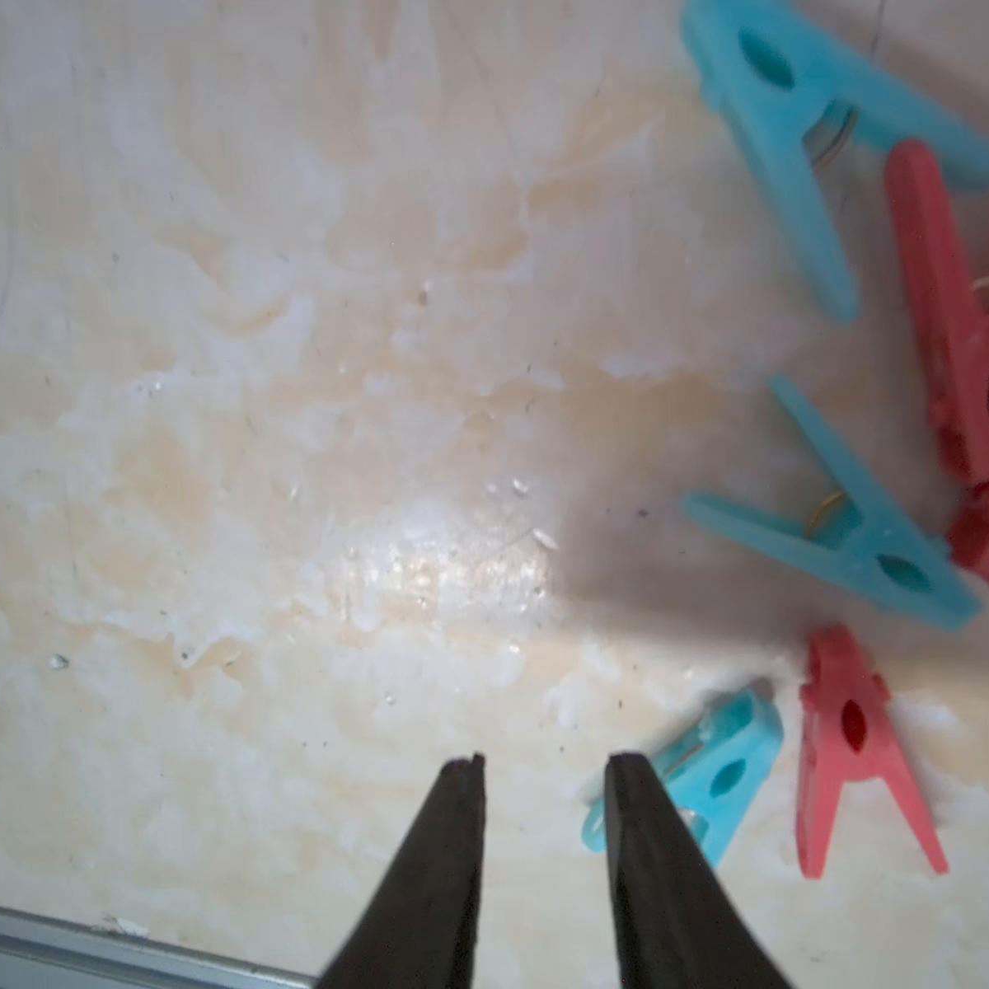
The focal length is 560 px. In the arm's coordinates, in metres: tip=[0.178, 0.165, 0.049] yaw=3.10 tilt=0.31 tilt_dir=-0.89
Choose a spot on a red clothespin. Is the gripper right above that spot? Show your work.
Red clothespin: pixel (849, 736)
Where the gripper would land: (593, 672)
Error right in the image ≈ 0.055 m
Error up in the image ≈ -0.003 m
Image right, in the arm's axes = (cos(yaw), sin(yaw)) = (cos(3.10), sin(3.10)) = (-0.999, 0.042)
Image up, in the arm's axes = (-sin(yaw), cos(yaw)) = (-0.042, -0.999)
Move = error right × image right + error up × image up = 0.055 × (-0.999, 0.042) + (-0.003) × (-0.042, -0.999) = (-0.055, 0.005) m
Target = tip + move = (0.178, 0.165) + (-0.055, 0.005) = (0.123, 0.170) m
Length of the move = √((-0.055)² + 0.005²) = 0.055 m
Lined up (within 0.02 m)? 0.055 ≥ 0.02, so no
